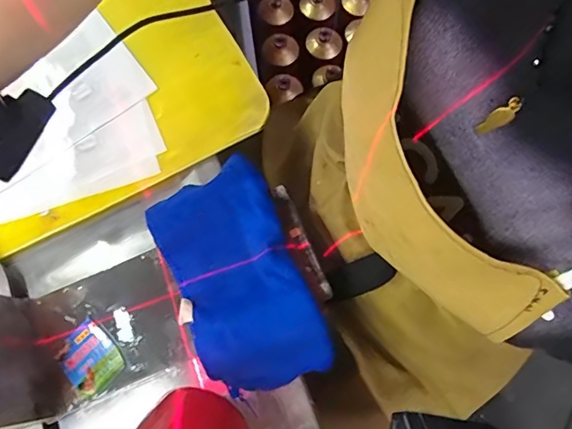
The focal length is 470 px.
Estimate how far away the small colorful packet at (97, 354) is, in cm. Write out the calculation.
Edge pixels: (68, 335), (108, 385)
Real span ~ 5.2 cm
Apparent span = sqrt((108 - 68)**2 + (385 - 335)**2) = 64 px
Depth = focal length * real span / apparent span = 470 * 5.2 / 64 = 38.2 cm
